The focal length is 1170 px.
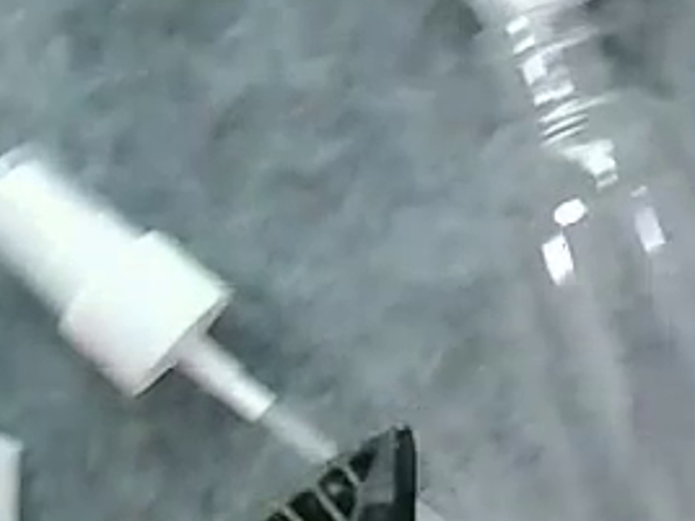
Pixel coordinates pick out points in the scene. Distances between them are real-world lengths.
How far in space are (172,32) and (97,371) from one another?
0.061m

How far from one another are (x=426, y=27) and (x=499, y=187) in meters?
0.031

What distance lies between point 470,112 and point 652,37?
3.6 centimetres

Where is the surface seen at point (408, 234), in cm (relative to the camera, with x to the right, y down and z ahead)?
(1.1, -0.5, 21.1)

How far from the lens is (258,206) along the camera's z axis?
0.213 meters

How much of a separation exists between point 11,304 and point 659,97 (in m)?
0.121

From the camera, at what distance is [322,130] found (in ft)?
0.695

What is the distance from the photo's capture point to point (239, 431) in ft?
0.702

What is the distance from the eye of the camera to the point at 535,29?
20.8 centimetres

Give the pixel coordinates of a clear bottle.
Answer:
[672, 416]

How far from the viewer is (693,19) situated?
0.206 meters

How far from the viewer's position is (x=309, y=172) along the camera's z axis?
0.212 metres

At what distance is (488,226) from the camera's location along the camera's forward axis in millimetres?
209

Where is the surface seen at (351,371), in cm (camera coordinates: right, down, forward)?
(0.1, 2.0, 21.2)

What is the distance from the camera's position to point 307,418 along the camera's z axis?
0.213m
